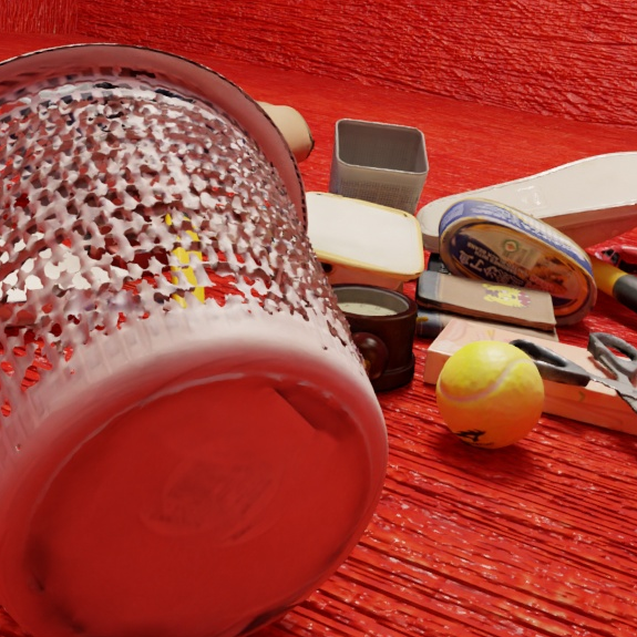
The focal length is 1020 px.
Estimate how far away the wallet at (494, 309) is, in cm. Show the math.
Edge pixels: (416, 287), (555, 318)
Physical size parallel to the image plane ≈ 11.6 cm
Size in pixels = √((555 − 416)² + (318 − 287)²) = 142 px
Distance from the camera = focal length × physical size ÷ size in pixels = 1020 × 11.6 ÷ 142 = 83.3 cm
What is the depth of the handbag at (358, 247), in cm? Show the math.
Edge pixels: (307, 237), (421, 237)
Physical size parallel to the image plane ≈ 9.7 cm
Size in pixels = 421 − 307 = 114 px
Distance from the camera = focal length × physical size ÷ size in pixels = 1020 × 9.7 ÷ 114 = 86.8 cm
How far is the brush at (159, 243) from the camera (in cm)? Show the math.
Edge pixels: (59, 243), (238, 243)
Physical size parallel to the image plane ≈ 15.4 cm
Size in pixels = 238 − 59 = 179 px
Distance from the camera = focal length × physical size ÷ size in pixels = 1020 × 15.4 ÷ 179 = 87.8 cm
